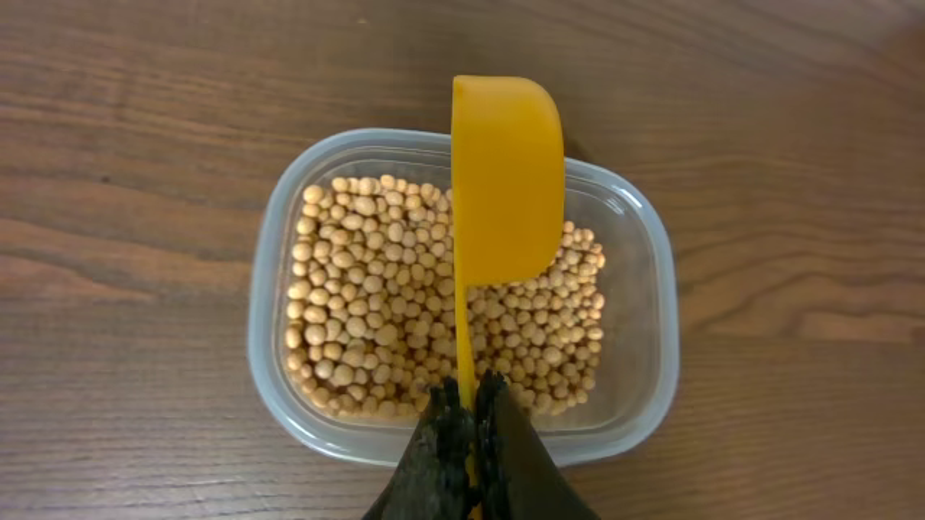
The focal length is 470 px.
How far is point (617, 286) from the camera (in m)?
0.212
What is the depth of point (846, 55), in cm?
37.6
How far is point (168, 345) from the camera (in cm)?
20.3
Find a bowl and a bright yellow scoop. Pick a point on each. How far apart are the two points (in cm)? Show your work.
Bowl: pixel (604, 425), depth ≈ 18.0 cm
Bright yellow scoop: pixel (509, 156), depth ≈ 11.6 cm
Offset in the image plane ≈ 10.0 cm
Depth offset = 18.0 − 11.6 = 6.4 cm
Straight-line distance = √(offset in the image plane² + depth offset²) = √(10.0² + 6.4²) = 11.9 cm
